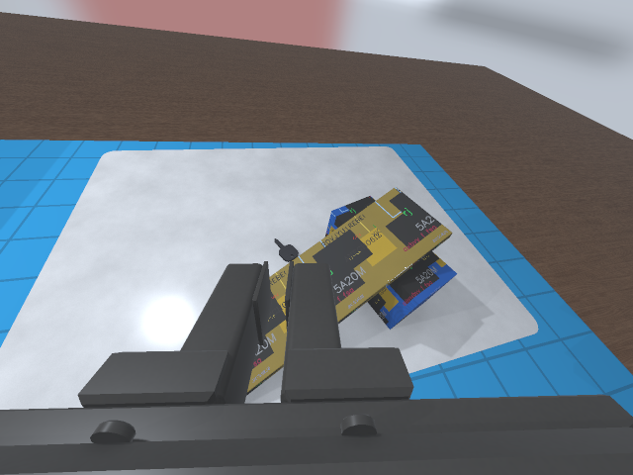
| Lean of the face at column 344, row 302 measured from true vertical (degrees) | 68 |
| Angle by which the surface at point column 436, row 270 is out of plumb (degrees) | 90 |
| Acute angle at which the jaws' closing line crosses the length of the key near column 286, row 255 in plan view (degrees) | 48 |
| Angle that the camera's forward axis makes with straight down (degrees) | 40 |
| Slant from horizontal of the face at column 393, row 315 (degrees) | 90 |
